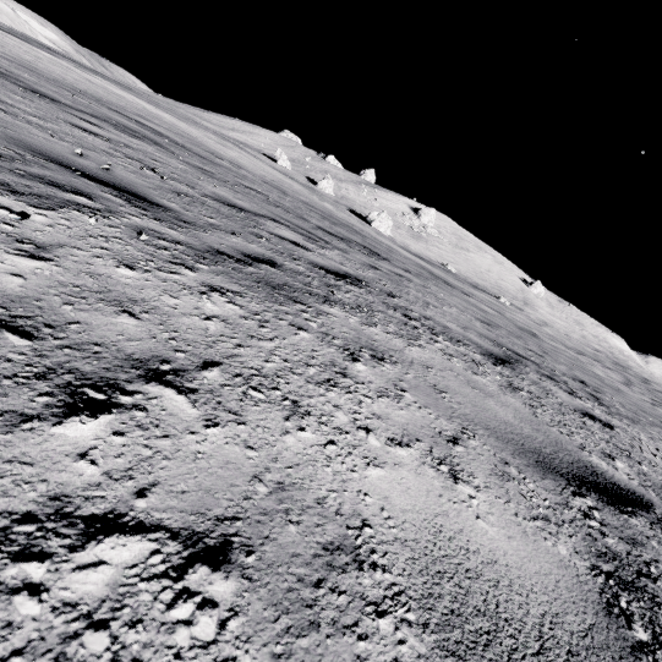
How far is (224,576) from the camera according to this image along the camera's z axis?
86 centimetres

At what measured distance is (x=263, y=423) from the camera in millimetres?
1328

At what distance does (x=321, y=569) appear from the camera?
97 cm

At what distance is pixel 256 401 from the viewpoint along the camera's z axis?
4.63 feet

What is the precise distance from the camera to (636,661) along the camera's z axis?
119 centimetres

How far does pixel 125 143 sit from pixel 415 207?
7242 cm

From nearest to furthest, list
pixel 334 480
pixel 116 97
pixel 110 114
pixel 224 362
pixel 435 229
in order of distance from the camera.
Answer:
pixel 334 480 < pixel 224 362 < pixel 110 114 < pixel 116 97 < pixel 435 229

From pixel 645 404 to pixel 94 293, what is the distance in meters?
18.5

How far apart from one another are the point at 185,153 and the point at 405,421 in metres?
9.21

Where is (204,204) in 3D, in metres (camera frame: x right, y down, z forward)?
(-1.49, -1.51, 4.60)

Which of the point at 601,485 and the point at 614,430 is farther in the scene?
the point at 614,430

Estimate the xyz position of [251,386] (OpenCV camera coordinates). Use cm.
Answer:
(-29, 20, 148)

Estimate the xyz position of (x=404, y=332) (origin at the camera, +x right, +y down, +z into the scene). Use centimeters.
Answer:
(64, 0, 338)

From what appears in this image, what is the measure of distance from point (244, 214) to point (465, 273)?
50.2 meters

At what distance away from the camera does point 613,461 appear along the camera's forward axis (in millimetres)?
2964

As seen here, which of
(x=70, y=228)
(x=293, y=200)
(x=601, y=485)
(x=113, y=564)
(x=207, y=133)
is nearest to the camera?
(x=113, y=564)

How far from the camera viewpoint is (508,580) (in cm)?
123

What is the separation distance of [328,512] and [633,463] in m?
3.34

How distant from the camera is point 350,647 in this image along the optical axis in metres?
0.85

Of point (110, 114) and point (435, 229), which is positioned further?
point (435, 229)

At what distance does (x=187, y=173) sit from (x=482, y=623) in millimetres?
6760

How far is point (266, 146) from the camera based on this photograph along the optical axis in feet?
240

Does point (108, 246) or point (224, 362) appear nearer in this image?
point (224, 362)
